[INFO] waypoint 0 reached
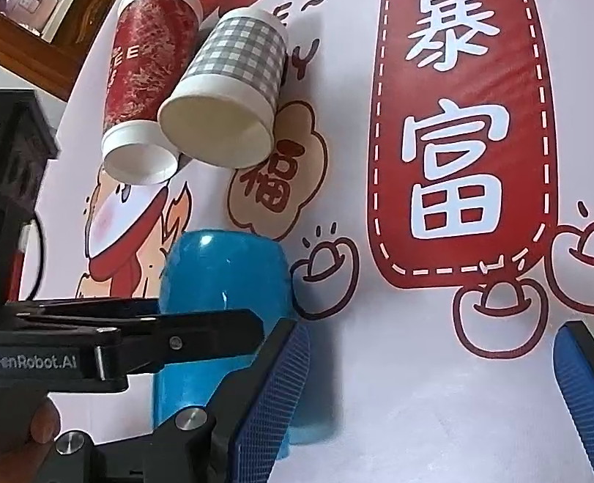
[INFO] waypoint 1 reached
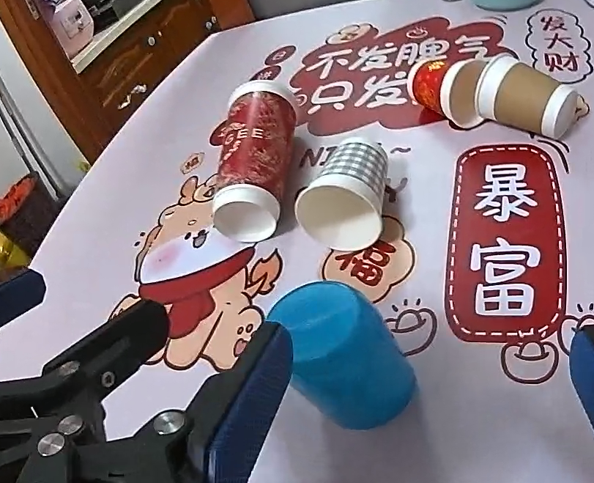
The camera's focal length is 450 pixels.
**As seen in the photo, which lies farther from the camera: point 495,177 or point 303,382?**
point 495,177

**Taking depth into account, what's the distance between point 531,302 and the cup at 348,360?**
15.4 centimetres

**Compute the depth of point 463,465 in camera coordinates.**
24.3 centimetres

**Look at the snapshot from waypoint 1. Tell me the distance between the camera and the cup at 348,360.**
22.7 centimetres

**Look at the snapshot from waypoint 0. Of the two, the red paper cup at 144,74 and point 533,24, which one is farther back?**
the red paper cup at 144,74

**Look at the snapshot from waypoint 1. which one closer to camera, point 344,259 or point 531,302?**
point 531,302

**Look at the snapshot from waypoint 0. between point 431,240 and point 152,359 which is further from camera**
point 431,240

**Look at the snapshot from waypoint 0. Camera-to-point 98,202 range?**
44.7 centimetres

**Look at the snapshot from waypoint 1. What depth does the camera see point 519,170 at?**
36.6 centimetres

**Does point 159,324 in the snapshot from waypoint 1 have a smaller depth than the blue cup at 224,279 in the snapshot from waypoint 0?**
yes

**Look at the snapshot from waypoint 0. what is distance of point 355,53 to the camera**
25.4 centimetres

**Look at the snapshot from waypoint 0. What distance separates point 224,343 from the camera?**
17.3 centimetres

